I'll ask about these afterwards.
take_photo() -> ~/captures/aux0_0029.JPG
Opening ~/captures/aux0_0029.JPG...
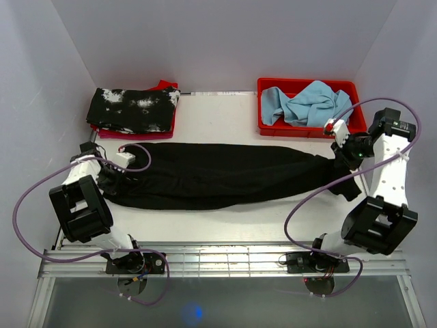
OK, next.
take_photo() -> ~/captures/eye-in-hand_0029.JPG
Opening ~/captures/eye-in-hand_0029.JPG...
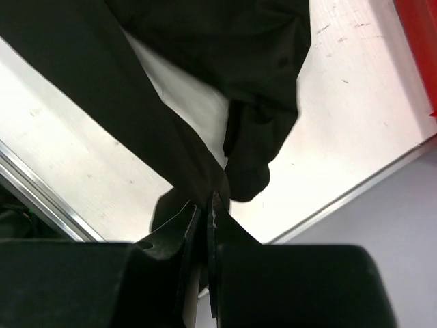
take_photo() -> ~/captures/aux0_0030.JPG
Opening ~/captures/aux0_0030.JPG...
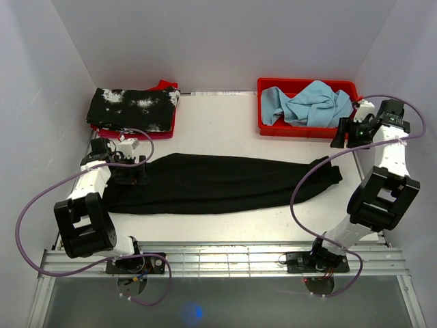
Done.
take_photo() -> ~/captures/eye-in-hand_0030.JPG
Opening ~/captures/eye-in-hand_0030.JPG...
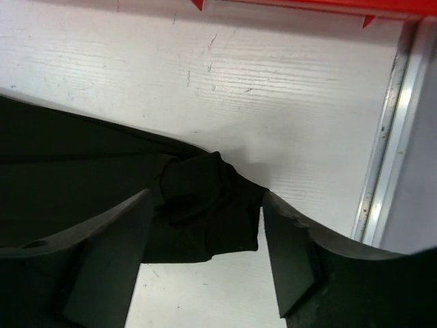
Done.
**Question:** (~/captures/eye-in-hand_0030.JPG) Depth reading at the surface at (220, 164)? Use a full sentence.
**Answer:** The distance from the camera to the surface at (220, 164) is 23.8 cm.

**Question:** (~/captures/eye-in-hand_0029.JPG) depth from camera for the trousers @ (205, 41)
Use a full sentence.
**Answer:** The estimated depth of the trousers @ (205, 41) from the camera is 27.7 cm.

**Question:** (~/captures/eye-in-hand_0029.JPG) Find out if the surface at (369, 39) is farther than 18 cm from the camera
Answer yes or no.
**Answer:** yes

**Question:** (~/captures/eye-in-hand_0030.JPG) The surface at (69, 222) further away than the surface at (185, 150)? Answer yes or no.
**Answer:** yes

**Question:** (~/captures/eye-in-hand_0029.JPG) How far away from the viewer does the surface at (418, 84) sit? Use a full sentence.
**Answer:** The distance between the camera and the surface at (418, 84) comes out to 31.1 cm.

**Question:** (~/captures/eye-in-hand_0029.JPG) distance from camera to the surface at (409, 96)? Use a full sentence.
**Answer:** The camera is separated from the surface at (409, 96) by 31.5 cm.

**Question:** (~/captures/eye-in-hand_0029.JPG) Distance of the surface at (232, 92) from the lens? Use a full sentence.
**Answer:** The distance between the lens and the surface at (232, 92) is 29.2 cm.

